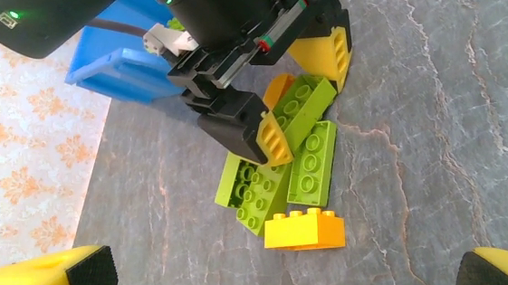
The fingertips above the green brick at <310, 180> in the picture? No.
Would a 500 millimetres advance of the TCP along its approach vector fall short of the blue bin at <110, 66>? no
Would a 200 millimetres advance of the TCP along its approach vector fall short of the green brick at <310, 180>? no
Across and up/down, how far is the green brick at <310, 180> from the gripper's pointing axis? It's 1.7 centimetres to the right and 7.8 centimetres down.
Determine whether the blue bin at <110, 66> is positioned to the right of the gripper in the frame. no
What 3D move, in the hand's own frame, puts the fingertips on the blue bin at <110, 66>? The hand-frame displacement from the fingertips to the blue bin at <110, 66> is 18.9 centimetres to the left, 3.0 centimetres down and 29.8 centimetres forward.
